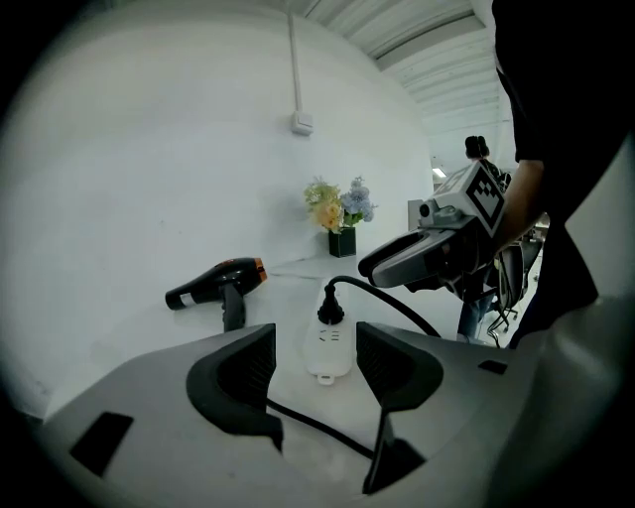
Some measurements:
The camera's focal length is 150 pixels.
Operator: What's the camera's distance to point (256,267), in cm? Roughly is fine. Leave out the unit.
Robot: 33
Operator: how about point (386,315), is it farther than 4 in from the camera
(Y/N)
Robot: Y
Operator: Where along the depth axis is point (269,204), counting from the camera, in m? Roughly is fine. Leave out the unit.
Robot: 0.54
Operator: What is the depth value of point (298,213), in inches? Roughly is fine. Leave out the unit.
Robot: 24
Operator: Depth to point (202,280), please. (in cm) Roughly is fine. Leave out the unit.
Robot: 29
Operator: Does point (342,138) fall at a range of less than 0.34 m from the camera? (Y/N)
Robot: N
